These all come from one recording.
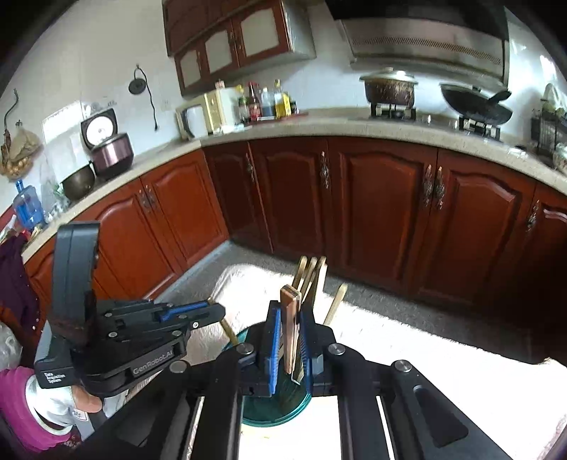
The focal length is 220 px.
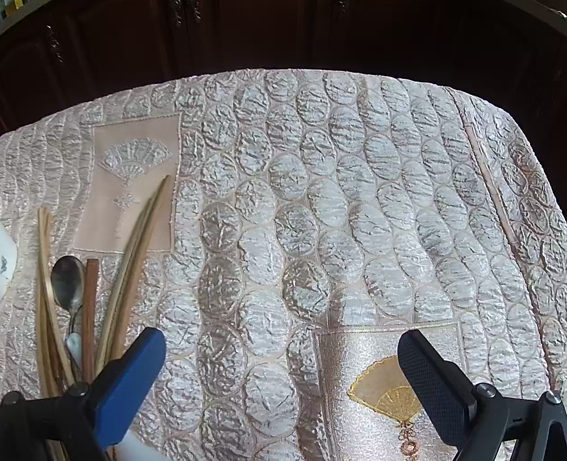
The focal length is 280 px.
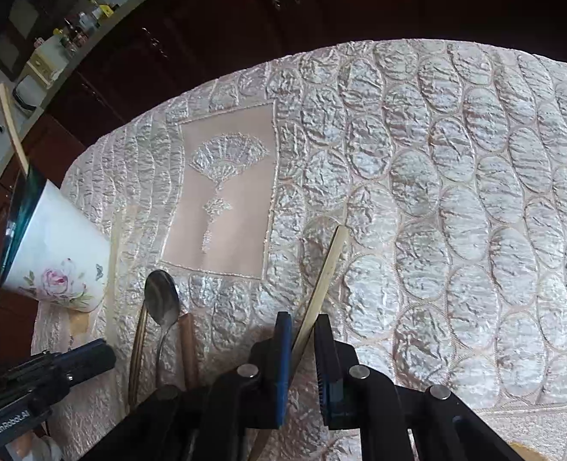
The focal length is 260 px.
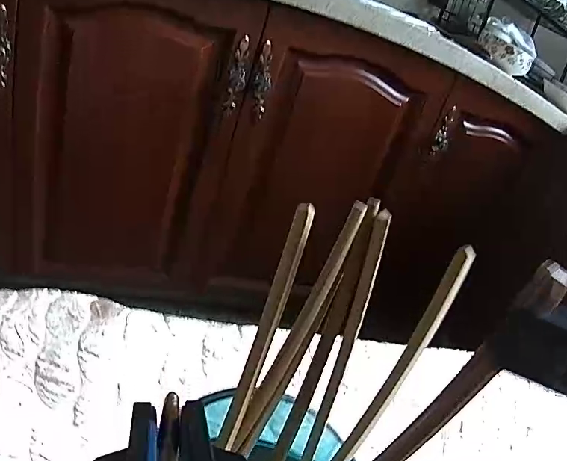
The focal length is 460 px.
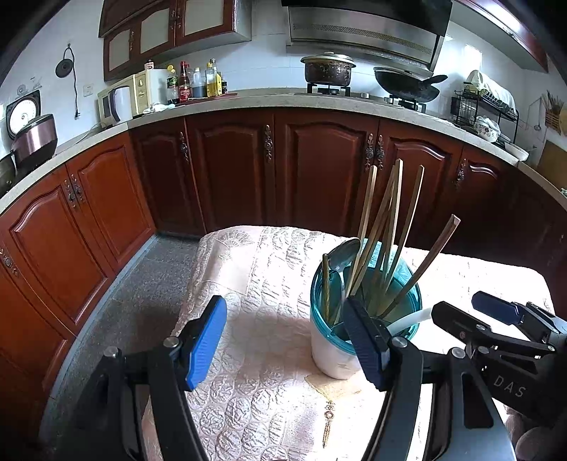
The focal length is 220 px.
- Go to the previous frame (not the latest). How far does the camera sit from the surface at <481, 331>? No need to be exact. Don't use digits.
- One thousand two hundred four millimetres.
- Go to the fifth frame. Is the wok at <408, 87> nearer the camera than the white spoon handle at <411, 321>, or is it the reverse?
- The white spoon handle.
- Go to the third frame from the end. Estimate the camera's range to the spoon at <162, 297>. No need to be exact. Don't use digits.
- One hundred sixty-seven millimetres.
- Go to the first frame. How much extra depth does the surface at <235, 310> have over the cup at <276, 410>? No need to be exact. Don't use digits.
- Two hundred fourteen millimetres.
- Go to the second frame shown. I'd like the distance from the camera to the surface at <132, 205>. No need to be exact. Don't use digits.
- Two hundred nine millimetres.
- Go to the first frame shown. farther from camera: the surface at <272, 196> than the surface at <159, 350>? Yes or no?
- Yes.
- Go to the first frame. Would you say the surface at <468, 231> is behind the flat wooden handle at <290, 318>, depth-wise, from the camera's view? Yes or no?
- Yes.
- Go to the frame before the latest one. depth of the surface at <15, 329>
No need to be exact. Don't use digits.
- Two hundred fifty-seven millimetres.
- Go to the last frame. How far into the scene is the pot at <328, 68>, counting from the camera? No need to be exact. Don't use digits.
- Six hundred eighty-five millimetres.
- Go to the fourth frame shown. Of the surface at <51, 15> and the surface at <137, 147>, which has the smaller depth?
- The surface at <51, 15>.
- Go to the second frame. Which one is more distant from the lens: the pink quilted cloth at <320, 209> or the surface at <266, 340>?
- The pink quilted cloth at <320, 209>.
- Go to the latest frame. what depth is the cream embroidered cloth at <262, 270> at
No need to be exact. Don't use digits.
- Three hundred forty-one millimetres.
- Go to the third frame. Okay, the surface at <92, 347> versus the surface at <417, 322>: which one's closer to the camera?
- The surface at <417, 322>.
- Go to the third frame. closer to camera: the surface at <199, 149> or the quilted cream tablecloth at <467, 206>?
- The quilted cream tablecloth at <467, 206>.
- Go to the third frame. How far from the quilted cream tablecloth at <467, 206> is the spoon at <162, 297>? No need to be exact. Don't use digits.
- Two hundred four millimetres.
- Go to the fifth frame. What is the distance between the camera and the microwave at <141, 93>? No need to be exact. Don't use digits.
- Eight hundred thirty-six millimetres.
